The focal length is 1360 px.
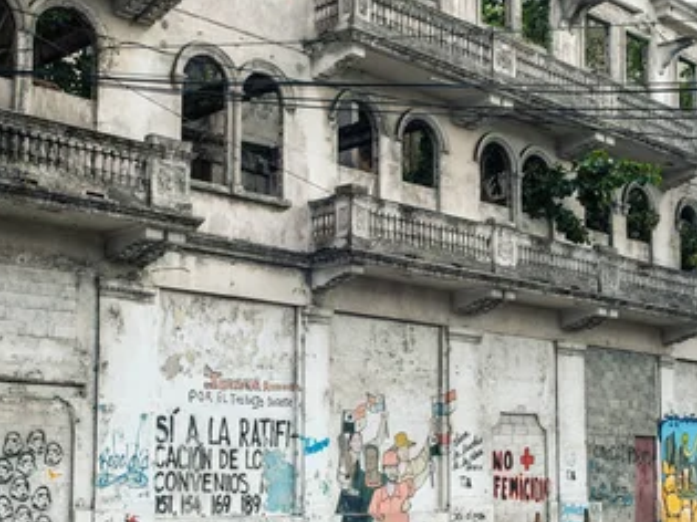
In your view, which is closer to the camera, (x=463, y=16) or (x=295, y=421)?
(x=295, y=421)

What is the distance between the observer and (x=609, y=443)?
29801mm

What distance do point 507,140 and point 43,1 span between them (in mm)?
11310

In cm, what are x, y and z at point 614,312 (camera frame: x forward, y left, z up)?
(2851, -555, -108)

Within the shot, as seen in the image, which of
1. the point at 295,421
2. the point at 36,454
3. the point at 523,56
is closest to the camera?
the point at 36,454

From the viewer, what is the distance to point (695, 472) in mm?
32387

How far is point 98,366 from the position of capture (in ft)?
65.9

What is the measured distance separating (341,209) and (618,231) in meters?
10.2

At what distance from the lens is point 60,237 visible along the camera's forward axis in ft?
64.9

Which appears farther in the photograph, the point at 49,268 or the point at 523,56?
the point at 523,56

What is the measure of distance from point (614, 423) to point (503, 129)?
7136 mm

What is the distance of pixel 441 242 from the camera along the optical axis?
2465 centimetres

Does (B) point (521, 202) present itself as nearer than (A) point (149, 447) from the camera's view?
No

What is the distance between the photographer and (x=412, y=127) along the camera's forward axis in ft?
86.0

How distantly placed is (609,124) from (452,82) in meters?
5.50

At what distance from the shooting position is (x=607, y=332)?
30.0 m

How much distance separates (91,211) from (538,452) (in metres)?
12.5

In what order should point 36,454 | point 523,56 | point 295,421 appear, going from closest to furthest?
point 36,454 → point 295,421 → point 523,56

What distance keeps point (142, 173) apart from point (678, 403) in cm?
1705

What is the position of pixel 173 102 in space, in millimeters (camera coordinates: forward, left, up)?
(21579, 2777, 2514)

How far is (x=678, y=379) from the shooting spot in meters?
32.3

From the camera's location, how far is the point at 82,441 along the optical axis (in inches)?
779

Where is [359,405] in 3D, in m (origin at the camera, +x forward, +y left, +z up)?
(24.22, -0.20, -2.56)
